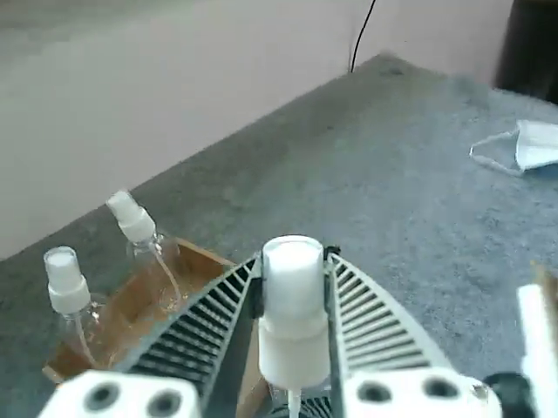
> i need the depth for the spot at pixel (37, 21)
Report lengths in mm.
~364mm
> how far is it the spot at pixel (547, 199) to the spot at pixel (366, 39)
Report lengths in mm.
~406mm
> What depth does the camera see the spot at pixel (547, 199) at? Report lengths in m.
~0.430m
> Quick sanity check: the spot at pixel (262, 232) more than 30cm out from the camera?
Yes
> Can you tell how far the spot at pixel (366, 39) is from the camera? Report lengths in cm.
~68.5cm
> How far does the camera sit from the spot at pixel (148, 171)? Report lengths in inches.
~20.6in
